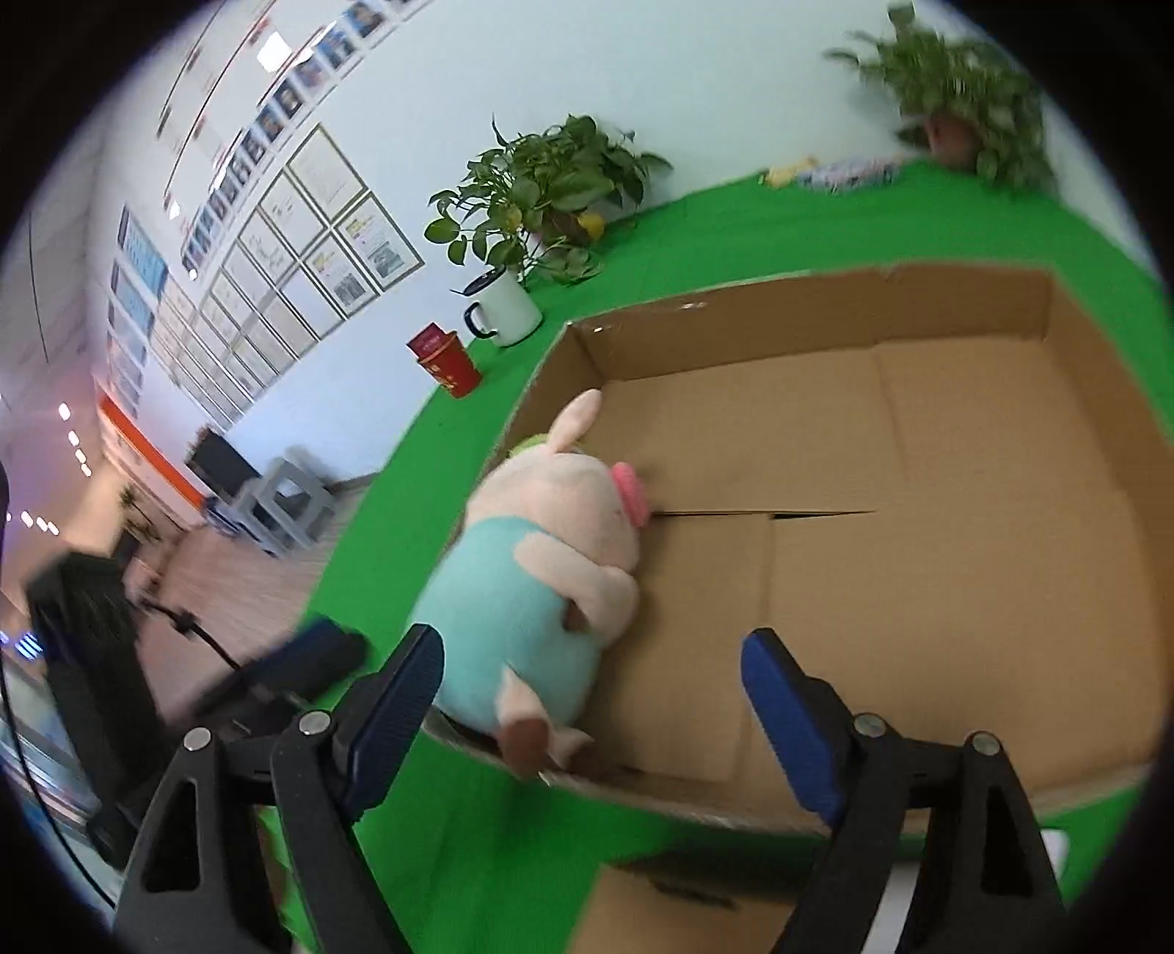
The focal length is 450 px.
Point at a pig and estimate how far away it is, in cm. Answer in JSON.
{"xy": [527, 588], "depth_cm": 19.7}
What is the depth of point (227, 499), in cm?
200.1
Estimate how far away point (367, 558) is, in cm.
45.7
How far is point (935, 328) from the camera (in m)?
0.256
